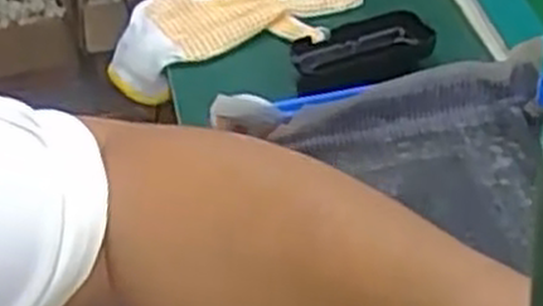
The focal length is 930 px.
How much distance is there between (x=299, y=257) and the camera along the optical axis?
28.1 cm

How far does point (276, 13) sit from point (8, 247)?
49.7 centimetres

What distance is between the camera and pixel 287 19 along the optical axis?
0.771m

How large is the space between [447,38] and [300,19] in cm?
12.2

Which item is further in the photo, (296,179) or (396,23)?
(396,23)

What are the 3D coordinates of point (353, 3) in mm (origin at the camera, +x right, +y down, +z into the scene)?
(69, -126, 789)

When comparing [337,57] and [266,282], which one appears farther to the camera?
[337,57]

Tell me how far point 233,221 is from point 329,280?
0.173 feet

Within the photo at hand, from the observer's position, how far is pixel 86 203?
1.098 ft

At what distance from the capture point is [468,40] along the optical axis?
0.747 m

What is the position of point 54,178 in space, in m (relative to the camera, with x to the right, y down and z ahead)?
(-0.075, 0.009, 0.330)

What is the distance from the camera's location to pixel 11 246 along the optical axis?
316mm

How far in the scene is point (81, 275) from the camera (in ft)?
1.132

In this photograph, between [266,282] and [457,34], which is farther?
[457,34]

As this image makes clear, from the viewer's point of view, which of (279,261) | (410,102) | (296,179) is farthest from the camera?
(410,102)

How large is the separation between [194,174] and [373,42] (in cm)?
41.1

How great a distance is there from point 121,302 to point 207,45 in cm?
41.4

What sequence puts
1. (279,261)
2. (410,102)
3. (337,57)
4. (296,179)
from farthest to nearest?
(337,57)
(410,102)
(296,179)
(279,261)

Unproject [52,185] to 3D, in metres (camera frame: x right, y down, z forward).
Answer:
(-0.075, 0.011, 0.327)

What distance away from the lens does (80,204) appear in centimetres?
33.3

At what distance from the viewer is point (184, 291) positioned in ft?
1.119

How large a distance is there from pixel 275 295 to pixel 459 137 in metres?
0.372

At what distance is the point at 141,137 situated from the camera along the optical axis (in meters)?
0.364
